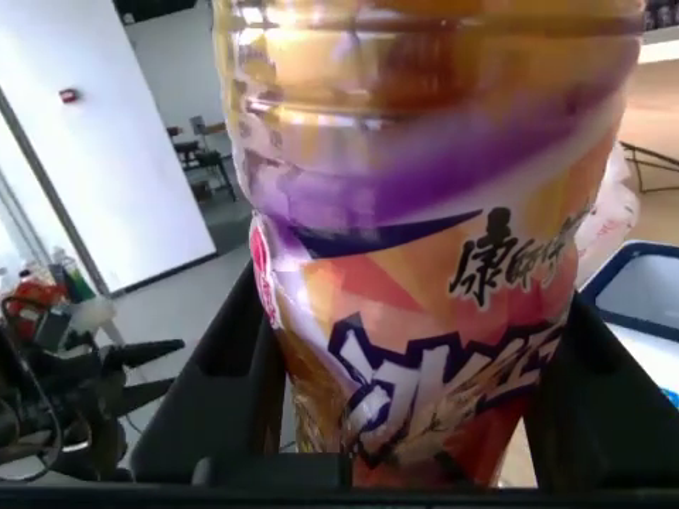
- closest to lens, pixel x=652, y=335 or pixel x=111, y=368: pixel x=652, y=335
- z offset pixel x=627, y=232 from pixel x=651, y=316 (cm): 19
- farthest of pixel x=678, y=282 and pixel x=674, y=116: pixel x=674, y=116
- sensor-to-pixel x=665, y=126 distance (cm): 62
